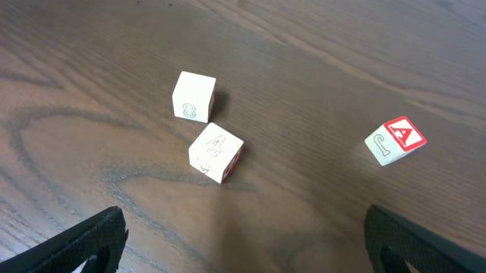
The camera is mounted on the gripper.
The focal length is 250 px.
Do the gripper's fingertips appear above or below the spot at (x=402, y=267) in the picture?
Above.
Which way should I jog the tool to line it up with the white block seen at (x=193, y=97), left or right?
Left.
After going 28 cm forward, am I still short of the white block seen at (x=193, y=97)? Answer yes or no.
No.
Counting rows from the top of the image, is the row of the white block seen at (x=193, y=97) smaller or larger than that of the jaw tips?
Smaller.
